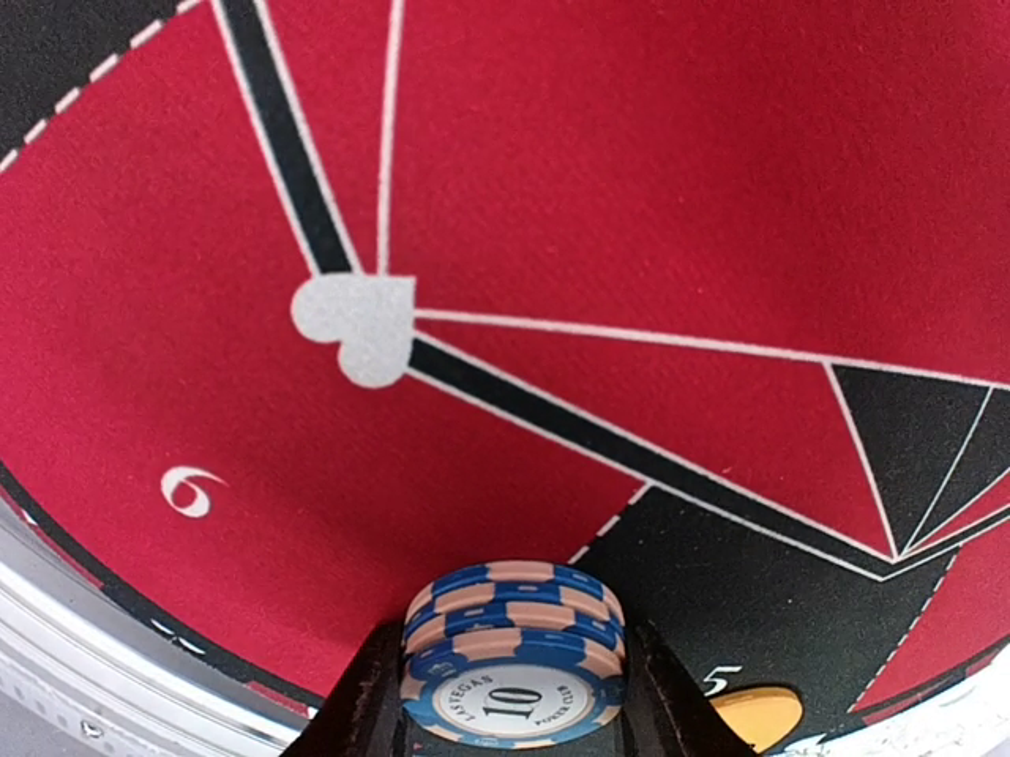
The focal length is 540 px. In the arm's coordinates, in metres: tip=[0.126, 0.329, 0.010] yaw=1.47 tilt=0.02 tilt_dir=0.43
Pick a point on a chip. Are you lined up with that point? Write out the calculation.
Chip: at (499, 686)
Spot straight below the gripper: (514, 650)
Error right in the image ≈ -0.002 m
Error up in the image ≈ 0.010 m (measured parallel to the ground, though from here the point appears below the landing spot)
Image right, in the arm's axes = (cos(yaw), sin(yaw)) = (cos(1.47), sin(1.47)) = (0.101, 0.995)
Image up, in the arm's axes = (-sin(yaw), cos(yaw)) = (-0.995, 0.101)
Move = error right × image right + error up × image up = -0.002 × (0.101, 0.995) + 0.010 × (-0.995, 0.101) = (-0.010, -0.001) m
Goal = tip + move = (0.126, 0.329) + (-0.010, -0.001) = (0.116, 0.328) m
Distance to move = √((-0.010)² + (-0.001)²) = 0.010 m
Lined up (within 0.02 m)? 0.010 < 0.02, so yes
